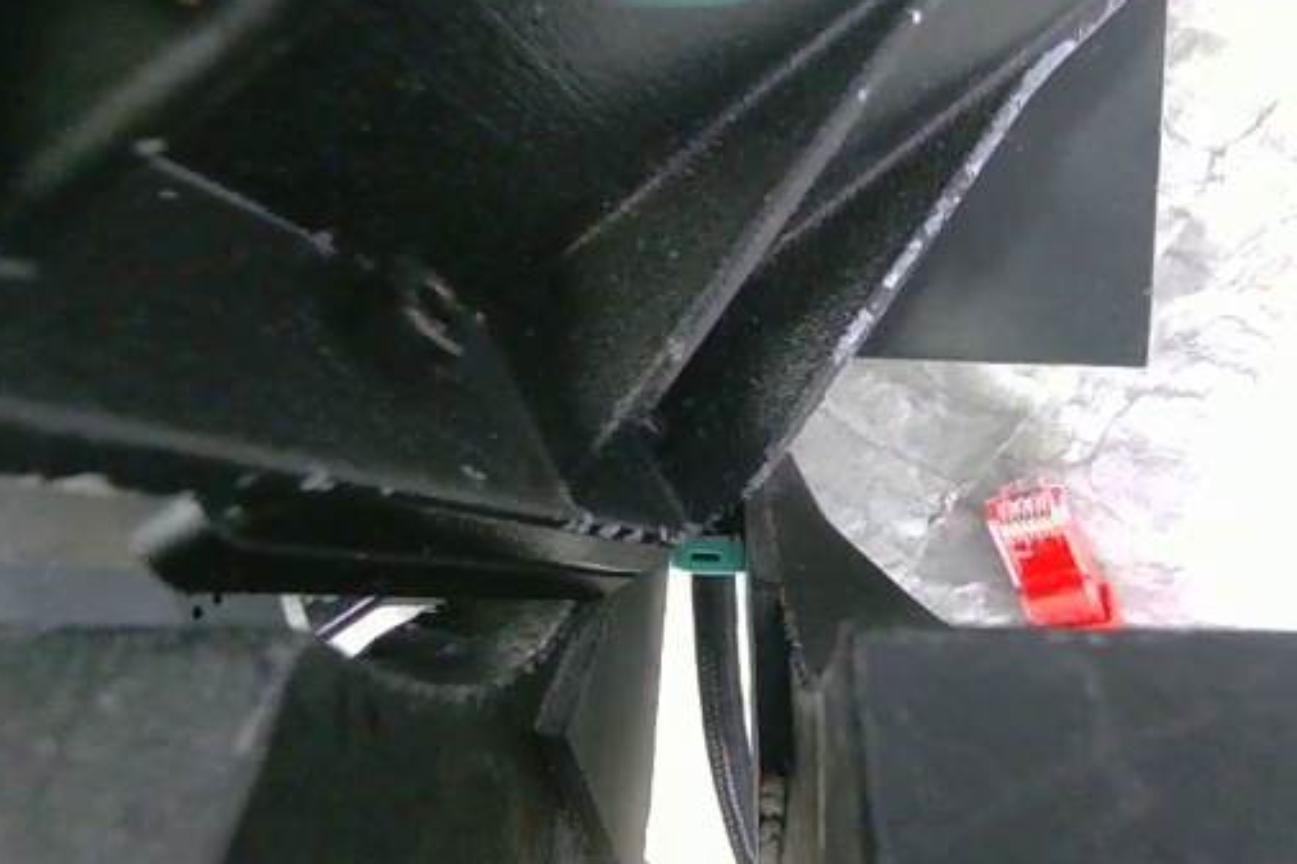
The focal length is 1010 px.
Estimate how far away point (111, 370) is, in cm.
3.7
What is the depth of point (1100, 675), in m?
0.033
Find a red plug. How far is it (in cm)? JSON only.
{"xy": [1062, 585], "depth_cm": 15.1}
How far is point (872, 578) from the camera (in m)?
0.090
